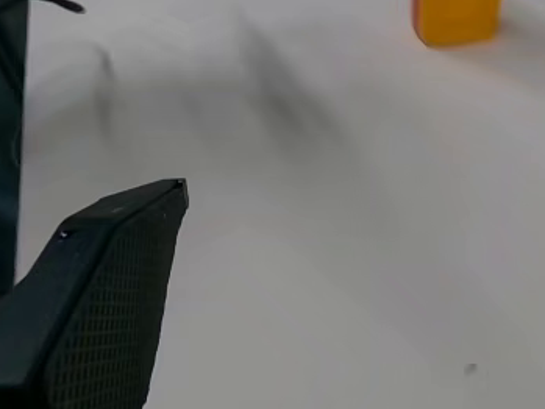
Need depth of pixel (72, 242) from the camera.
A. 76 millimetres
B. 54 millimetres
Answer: A.
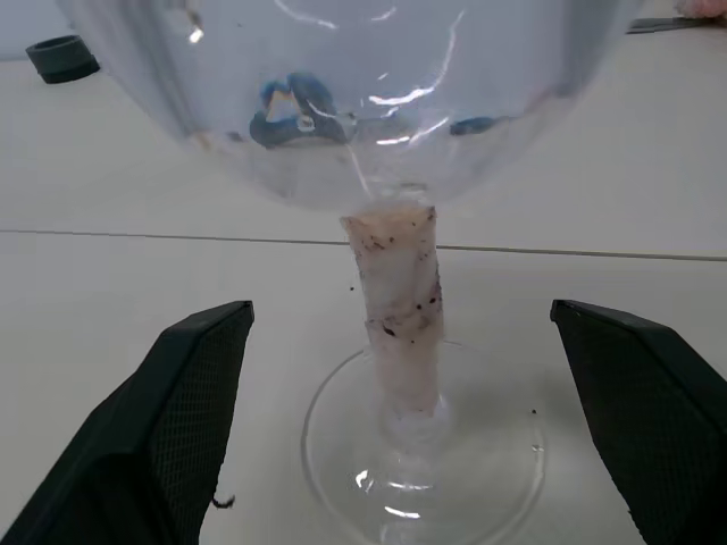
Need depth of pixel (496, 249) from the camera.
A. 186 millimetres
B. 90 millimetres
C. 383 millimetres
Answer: A.
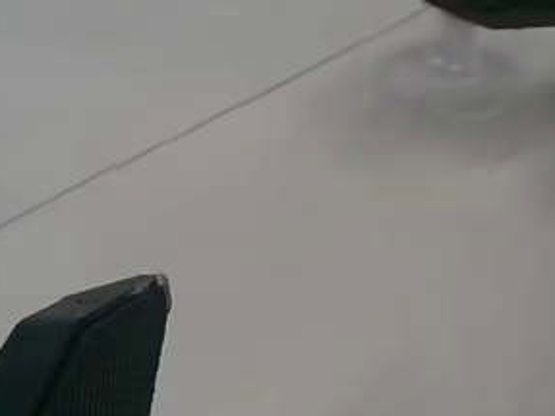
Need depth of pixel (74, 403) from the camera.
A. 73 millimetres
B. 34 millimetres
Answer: A.
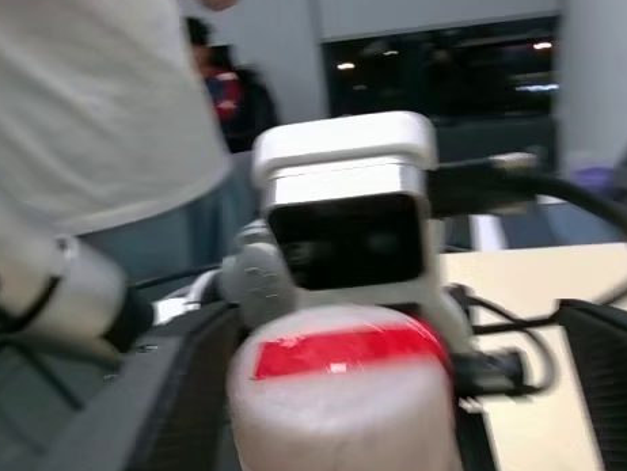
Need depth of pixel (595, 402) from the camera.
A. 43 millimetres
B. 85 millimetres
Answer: B.
